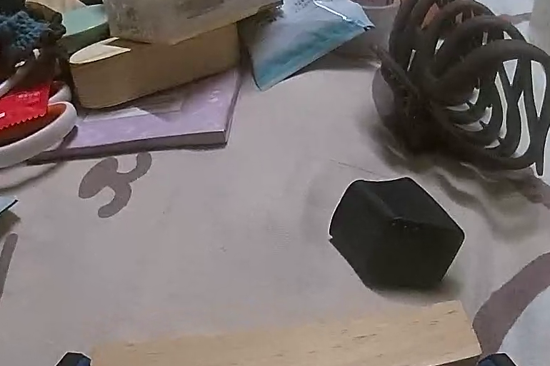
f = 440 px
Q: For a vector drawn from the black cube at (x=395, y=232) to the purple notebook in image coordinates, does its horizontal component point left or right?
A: left
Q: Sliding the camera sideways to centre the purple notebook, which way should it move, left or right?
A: left
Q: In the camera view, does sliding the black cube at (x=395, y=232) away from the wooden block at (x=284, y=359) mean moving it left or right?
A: right
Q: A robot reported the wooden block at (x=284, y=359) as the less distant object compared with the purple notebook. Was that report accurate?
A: yes
